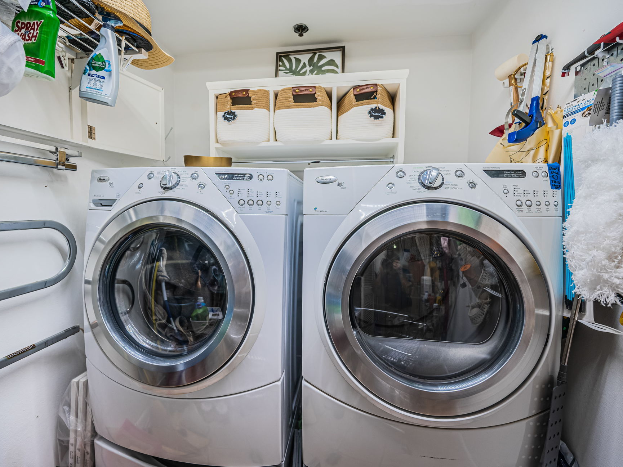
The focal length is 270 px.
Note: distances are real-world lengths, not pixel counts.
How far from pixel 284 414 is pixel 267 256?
531 millimetres

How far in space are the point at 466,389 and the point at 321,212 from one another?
0.61m

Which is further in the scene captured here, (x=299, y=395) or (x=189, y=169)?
(x=299, y=395)

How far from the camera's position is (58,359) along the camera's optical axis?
3.29 ft

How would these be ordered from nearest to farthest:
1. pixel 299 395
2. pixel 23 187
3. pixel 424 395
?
pixel 424 395
pixel 23 187
pixel 299 395

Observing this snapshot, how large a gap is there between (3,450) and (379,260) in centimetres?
138

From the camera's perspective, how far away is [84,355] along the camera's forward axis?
1135 mm

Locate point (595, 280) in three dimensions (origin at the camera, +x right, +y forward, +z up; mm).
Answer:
(611, 638, -103)

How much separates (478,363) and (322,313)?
1.51 ft

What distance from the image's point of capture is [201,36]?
61.9 inches

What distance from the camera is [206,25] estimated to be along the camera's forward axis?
1464 millimetres

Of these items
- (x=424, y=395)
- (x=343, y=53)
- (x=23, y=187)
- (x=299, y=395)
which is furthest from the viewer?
(x=343, y=53)

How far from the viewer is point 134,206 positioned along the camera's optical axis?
0.82 m

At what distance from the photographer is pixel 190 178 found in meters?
0.82

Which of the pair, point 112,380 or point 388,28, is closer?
point 112,380

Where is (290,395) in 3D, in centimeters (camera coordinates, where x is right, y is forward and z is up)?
(-8, 102, -61)

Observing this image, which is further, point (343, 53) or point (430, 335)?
point (343, 53)

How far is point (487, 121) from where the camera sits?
1457 millimetres

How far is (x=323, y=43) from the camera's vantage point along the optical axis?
5.49ft

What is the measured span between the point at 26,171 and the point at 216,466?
120 cm

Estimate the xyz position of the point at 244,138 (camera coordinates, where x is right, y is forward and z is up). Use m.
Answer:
(-0.36, 1.39, 0.50)

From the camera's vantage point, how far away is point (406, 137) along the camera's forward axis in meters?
1.72

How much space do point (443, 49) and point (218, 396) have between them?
2.08m
